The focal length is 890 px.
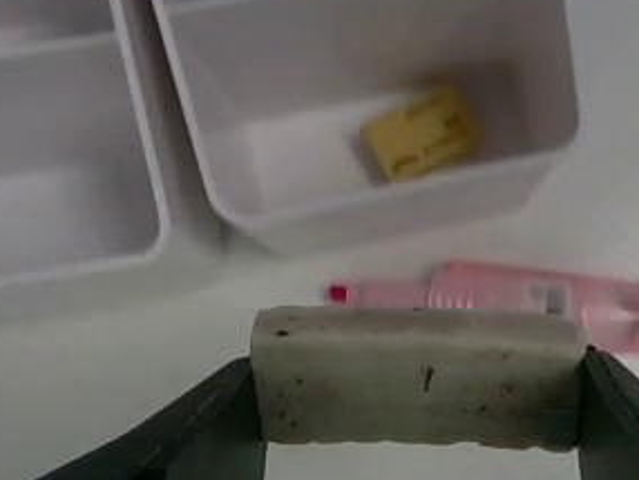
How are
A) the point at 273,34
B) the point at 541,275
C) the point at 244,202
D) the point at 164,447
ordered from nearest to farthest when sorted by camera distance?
1. the point at 164,447
2. the point at 273,34
3. the point at 244,202
4. the point at 541,275

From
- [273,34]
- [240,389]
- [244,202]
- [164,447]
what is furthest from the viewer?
[244,202]

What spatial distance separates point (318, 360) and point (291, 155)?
15.2cm

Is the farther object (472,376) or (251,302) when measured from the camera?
(251,302)

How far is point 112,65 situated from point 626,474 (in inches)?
6.30

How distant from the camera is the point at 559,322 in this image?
0.146 metres

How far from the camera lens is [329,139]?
11.34 inches

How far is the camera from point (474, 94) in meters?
0.279

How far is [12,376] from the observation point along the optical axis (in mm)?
290

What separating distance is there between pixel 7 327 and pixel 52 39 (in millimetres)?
94

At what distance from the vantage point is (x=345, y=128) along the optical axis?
0.288 meters

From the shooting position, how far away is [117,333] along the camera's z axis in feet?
0.948

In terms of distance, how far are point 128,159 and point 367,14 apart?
103mm

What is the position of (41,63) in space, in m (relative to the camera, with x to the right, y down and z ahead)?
(-0.062, -0.040, 0.212)

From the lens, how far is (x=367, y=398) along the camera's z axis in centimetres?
14.7

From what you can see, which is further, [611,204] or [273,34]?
[611,204]

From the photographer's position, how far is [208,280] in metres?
0.285

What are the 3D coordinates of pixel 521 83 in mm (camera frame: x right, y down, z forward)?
(61, -47, 260)

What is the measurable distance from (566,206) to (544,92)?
0.055 m

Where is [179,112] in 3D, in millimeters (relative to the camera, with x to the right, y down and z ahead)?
(-34, -31, 227)

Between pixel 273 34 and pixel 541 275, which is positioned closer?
pixel 273 34

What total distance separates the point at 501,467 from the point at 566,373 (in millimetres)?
142

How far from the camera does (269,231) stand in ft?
0.759
